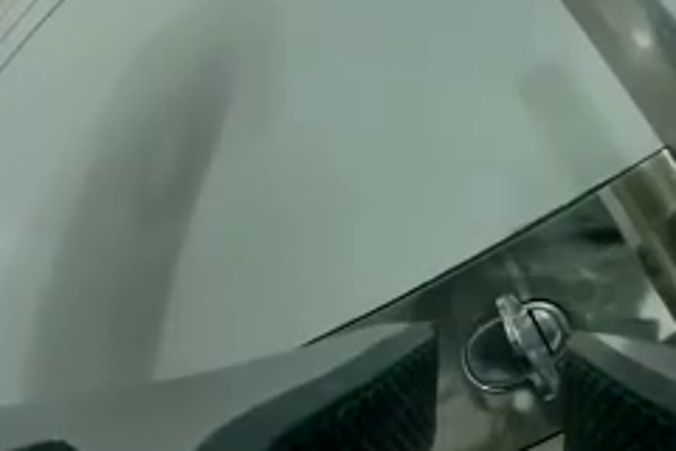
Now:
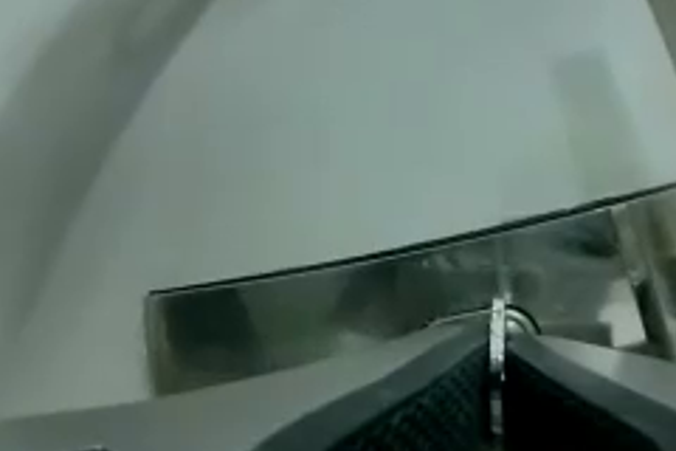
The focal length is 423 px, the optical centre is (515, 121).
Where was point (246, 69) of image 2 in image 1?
[262, 163]
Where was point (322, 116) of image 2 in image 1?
[340, 185]
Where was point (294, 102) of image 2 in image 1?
[312, 180]
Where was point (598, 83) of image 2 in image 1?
[564, 88]
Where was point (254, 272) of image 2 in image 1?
[321, 332]
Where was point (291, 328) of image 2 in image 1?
hidden
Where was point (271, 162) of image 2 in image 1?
[308, 236]
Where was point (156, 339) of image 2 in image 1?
hidden
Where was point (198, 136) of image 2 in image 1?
[238, 232]
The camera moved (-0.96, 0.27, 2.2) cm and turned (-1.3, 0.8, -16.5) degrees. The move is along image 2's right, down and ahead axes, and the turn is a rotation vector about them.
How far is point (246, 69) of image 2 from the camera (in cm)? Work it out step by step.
Match in image 1: (262, 163)
Lens distortion: too large to triangulate
Depth ≈ 16.9 cm
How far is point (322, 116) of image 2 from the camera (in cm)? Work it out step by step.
Match in image 1: (340, 185)
Lens distortion: too large to triangulate
Depth ≈ 15.9 cm
